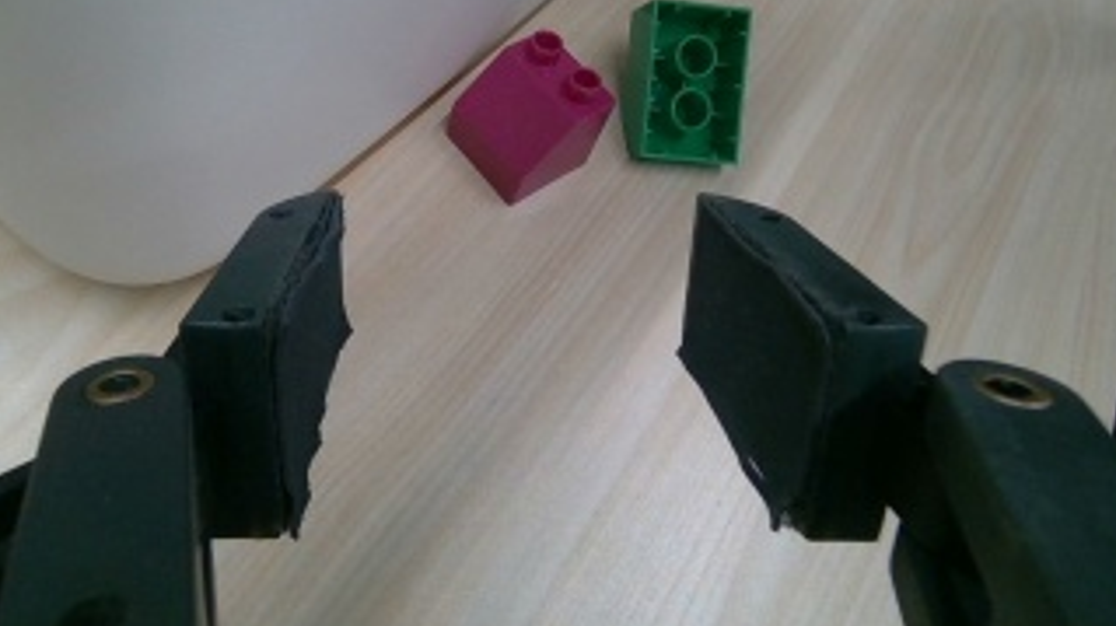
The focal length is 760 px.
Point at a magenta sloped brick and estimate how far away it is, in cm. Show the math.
Pixel: (530, 117)
Edges: (479, 169), (583, 65)
Size in pixels = sqrt((583 - 479)^2 + (169 - 65)^2) = 147 px
Physical size: about 4.1 cm
Depth = focal length * physical size / size in pixels = 760 * 4.1 / 147 = 21.2 cm
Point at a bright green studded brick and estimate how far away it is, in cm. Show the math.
Pixel: (690, 82)
Edges: (678, 161), (692, 1)
Size in pixels = sqrt((692 - 678)^2 + (161 - 1)^2) = 161 px
Physical size: about 4.9 cm
Depth = focal length * physical size / size in pixels = 760 * 4.9 / 161 = 23.1 cm
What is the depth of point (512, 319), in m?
0.20
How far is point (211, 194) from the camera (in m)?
0.16
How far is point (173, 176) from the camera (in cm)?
15.1
